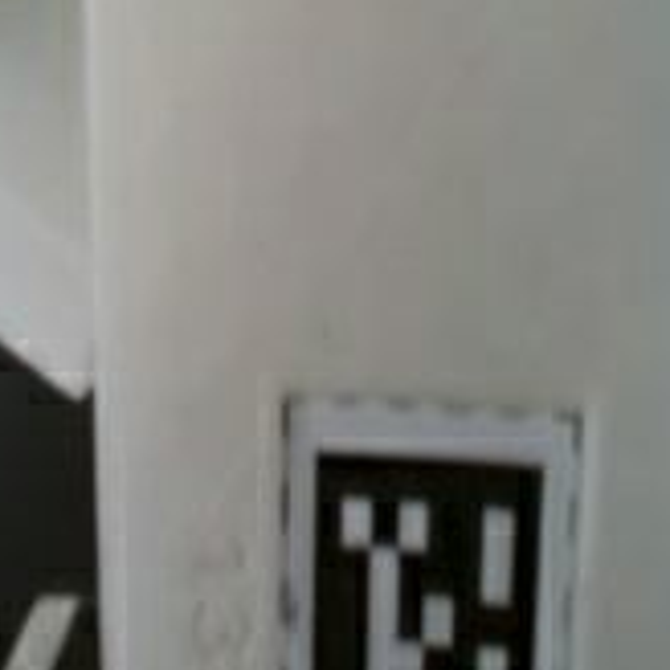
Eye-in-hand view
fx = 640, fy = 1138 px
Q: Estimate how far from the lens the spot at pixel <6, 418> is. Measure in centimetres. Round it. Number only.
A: 24
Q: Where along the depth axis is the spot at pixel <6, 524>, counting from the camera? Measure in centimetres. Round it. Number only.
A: 25
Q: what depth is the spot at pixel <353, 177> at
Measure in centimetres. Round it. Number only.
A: 6
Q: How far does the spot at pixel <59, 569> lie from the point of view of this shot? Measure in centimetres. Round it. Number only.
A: 25
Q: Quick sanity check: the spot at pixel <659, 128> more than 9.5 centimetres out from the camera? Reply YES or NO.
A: NO
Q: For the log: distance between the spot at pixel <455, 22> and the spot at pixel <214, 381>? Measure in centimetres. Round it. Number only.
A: 3
